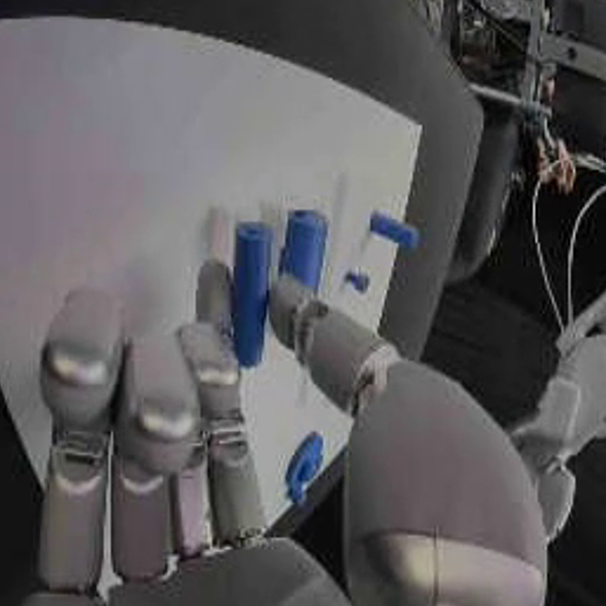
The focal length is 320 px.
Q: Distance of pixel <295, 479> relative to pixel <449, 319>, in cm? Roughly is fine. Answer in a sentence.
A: Pixel <449, 319> and pixel <295, 479> are 207 cm apart.
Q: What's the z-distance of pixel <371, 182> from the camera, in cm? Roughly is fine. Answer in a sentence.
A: The depth of pixel <371, 182> is 27 cm.
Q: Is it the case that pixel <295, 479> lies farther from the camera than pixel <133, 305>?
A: yes
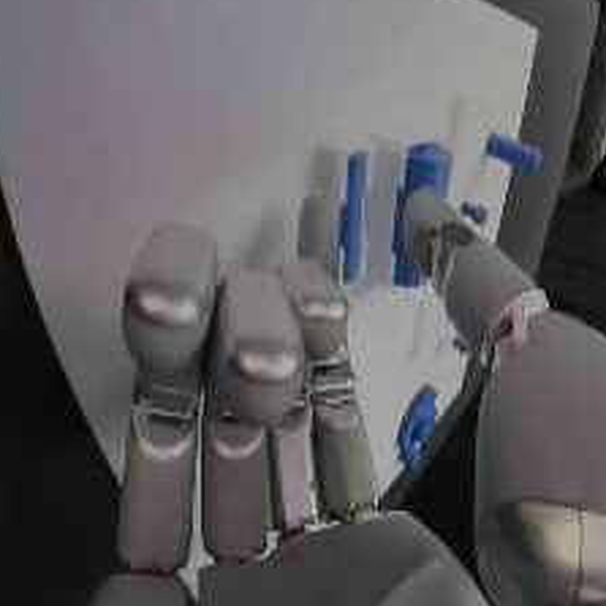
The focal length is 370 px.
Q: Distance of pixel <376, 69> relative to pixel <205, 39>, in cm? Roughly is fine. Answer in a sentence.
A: Pixel <205, 39> and pixel <376, 69> are 8 cm apart.
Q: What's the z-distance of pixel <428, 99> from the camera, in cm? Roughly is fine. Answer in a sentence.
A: The depth of pixel <428, 99> is 18 cm.
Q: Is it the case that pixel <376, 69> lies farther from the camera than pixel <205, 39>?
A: yes
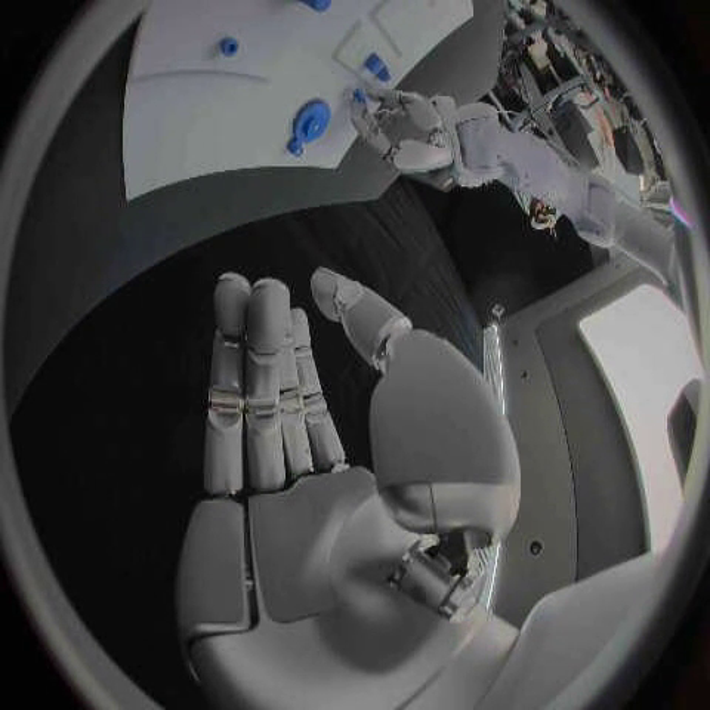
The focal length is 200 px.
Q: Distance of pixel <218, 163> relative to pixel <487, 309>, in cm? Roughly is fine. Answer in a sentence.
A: Pixel <487, 309> and pixel <218, 163> are 318 cm apart.
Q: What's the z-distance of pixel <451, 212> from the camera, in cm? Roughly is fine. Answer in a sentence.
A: The depth of pixel <451, 212> is 231 cm.
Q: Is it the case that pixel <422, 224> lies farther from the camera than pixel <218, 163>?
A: yes
